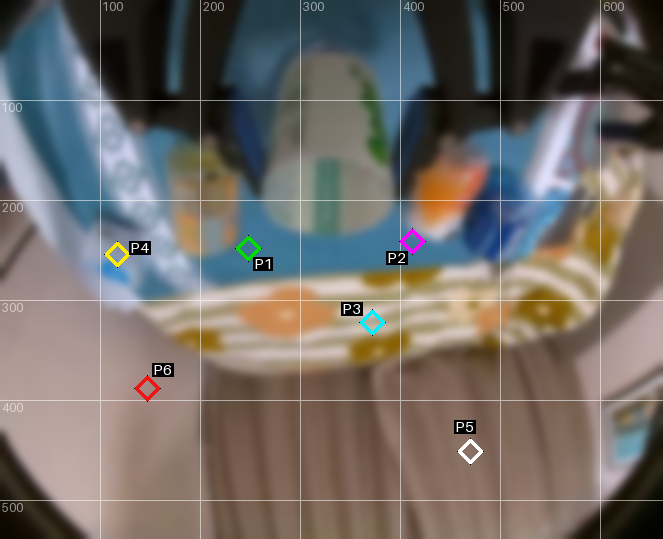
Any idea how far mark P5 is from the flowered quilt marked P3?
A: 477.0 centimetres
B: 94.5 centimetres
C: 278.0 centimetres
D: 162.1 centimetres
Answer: B
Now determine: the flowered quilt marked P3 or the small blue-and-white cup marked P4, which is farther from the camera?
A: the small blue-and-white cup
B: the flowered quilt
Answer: B
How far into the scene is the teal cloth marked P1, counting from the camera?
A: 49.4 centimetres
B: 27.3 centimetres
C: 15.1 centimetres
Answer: B
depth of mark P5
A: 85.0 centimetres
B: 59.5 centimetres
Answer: A
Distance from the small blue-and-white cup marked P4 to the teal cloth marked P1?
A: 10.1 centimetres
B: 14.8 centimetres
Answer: B
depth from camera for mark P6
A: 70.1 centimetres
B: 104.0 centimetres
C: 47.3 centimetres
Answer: A
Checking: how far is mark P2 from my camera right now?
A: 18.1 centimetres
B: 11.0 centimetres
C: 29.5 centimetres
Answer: C
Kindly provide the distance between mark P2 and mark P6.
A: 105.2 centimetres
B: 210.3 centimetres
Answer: A
